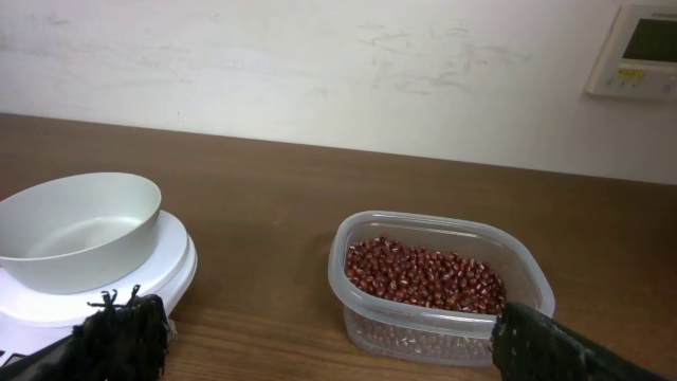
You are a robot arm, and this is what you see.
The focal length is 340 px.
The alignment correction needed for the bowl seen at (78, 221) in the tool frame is 0.236 m left and 0.084 m down.
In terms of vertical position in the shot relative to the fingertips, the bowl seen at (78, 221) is further up.
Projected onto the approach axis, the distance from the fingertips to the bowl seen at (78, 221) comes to 0.197 m.
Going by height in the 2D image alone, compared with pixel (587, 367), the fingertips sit higher.
